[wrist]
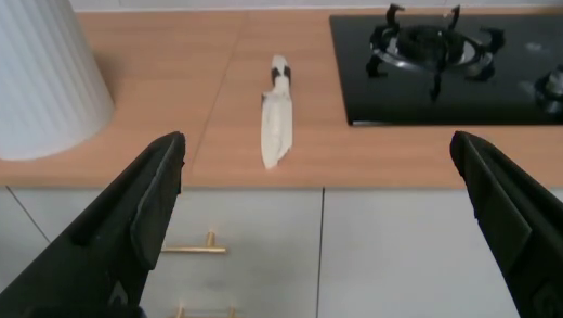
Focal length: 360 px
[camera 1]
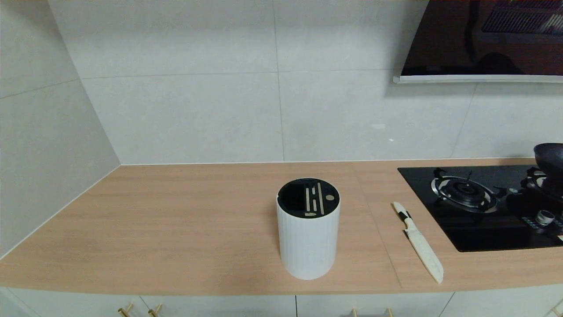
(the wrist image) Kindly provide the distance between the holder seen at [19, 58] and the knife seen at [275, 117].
28 cm
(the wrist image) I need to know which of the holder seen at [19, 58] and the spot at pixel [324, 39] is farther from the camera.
the spot at pixel [324, 39]
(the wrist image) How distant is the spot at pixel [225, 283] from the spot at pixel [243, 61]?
38 cm
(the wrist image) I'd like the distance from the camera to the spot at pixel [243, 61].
55 cm
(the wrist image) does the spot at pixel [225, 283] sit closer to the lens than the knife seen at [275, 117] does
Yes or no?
no
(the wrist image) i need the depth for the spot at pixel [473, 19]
70 cm
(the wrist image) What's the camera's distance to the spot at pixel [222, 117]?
47 cm
